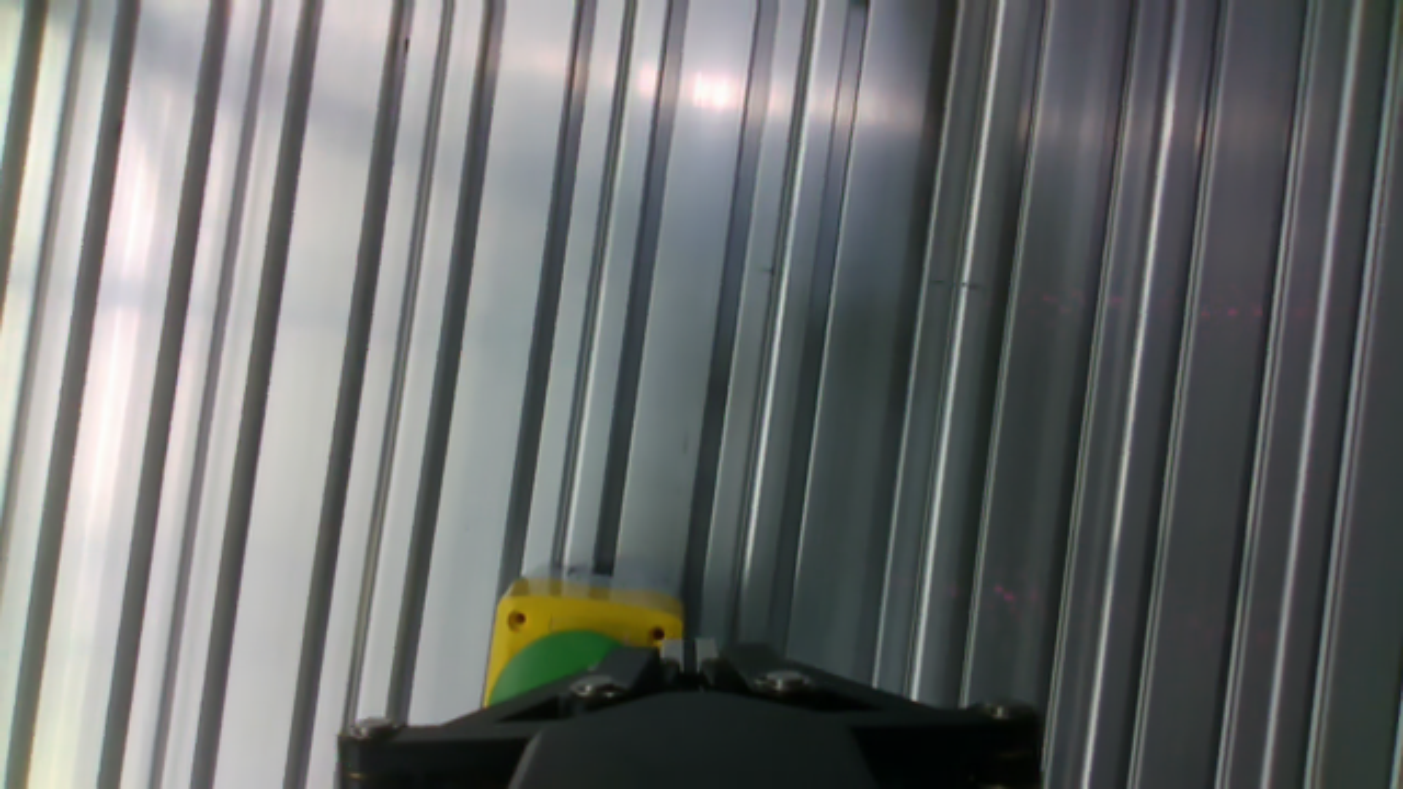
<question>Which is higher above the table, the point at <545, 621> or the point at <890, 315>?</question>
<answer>the point at <545, 621></answer>
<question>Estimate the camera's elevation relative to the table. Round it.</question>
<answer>43 centimetres</answer>
